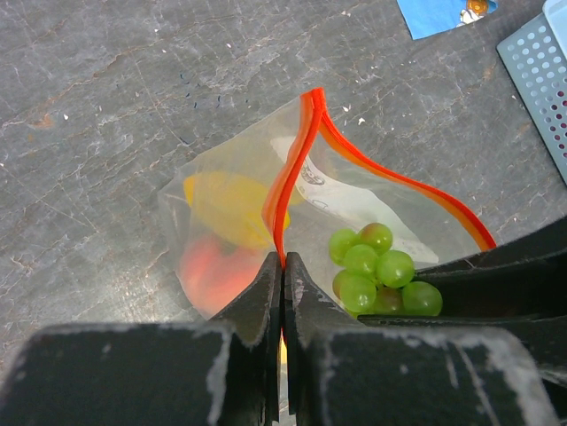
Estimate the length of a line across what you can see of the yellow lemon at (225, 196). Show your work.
True size ≈ 7.7 cm
Edges: (223, 171), (230, 241)
Apparent size = sqrt((230 - 223)^2 + (241 - 171)^2) = 70 px
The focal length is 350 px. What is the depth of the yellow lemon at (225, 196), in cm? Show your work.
Depth = focal length * true size / apparent size = 350 * 7.7 / 70 = 38.5 cm
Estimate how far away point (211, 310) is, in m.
0.37
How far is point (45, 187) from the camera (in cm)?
33.4
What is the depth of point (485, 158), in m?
0.49
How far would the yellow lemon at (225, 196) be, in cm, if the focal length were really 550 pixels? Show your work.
Depth = focal length * true size / apparent size = 550 * 7.7 / 70 = 60.5 cm
